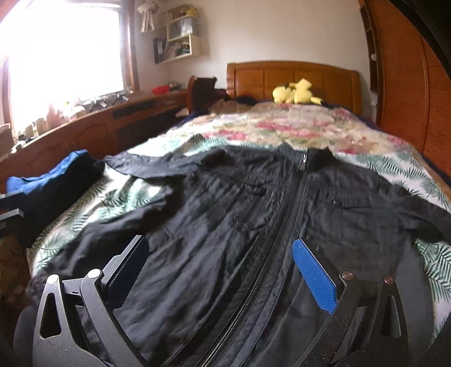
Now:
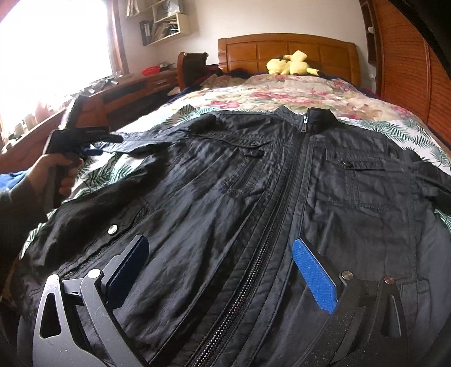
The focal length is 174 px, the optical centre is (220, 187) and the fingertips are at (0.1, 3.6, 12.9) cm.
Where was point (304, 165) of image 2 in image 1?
[300, 203]
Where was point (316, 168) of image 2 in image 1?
[309, 206]
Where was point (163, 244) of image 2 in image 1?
[185, 265]
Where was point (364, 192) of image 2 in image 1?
[347, 227]
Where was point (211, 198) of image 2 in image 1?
[223, 230]
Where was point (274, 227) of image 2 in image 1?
[271, 256]
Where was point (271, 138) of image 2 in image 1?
[272, 176]
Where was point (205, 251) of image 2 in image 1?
[219, 272]
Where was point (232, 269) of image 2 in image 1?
[239, 286]
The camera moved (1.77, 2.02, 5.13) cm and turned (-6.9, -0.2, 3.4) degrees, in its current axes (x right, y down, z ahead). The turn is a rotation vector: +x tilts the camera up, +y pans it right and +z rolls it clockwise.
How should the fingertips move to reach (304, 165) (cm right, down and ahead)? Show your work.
Match in image 1: (300, 203)
Lens distortion: too large to triangulate
Estimated depth ≈ 24.5 cm
Right of the camera ≈ 13.0 cm
Down from the camera ≈ -3.3 cm
Offset = (right, down, depth) - fingertips = (13.0, -3.3, 24.5) - (0.1, 3.6, 12.9) = (12.9, -6.9, 11.6) cm
Would the fingertips close on that exact spot? no
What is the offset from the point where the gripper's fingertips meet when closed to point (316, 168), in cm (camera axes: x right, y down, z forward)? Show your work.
Match in image 1: (309, 206)
Lens distortion: too large to triangulate
Estimated depth ≈ 23.4 cm
Right of the camera ≈ 14.6 cm
Down from the camera ≈ -2.8 cm
Offset = (right, down, depth) - fingertips = (14.6, -2.8, 23.4) - (0.1, 3.6, 12.9) = (14.5, -6.4, 10.5) cm
Would the fingertips close on that exact spot? no
